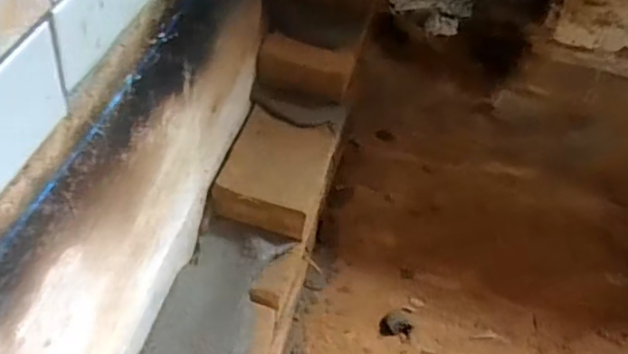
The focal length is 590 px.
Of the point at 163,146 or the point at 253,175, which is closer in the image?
the point at 163,146

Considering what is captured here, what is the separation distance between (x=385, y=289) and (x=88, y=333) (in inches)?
20.07

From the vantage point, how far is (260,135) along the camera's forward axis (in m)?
0.692

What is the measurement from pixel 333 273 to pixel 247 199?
0.926 ft

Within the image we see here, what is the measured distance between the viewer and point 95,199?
369mm

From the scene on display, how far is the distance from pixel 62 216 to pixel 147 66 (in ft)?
0.398

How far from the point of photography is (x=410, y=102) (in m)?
1.000

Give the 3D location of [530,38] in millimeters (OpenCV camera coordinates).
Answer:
(314, -202, 883)

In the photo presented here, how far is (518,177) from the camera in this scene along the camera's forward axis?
1002 millimetres

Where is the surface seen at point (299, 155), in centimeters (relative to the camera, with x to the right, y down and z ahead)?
(-1.6, -2.5, 67.4)

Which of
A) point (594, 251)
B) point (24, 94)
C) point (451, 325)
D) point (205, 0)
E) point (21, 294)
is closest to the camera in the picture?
point (24, 94)

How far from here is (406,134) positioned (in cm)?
102.0

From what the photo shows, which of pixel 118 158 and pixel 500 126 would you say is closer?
pixel 118 158

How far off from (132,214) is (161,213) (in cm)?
6.8

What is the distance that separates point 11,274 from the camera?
0.980 ft

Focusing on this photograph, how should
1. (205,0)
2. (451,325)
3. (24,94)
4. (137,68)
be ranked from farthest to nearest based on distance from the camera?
(451,325) → (205,0) → (137,68) → (24,94)

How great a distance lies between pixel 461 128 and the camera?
99.9cm

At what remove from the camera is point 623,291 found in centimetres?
86.9

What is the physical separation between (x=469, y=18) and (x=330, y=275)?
0.441 m

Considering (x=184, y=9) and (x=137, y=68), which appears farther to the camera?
(x=184, y=9)

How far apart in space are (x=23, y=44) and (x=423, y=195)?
32.77 inches

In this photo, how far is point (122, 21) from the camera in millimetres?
320

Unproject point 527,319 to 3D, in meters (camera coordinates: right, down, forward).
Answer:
(0.294, 0.197, 0.841)
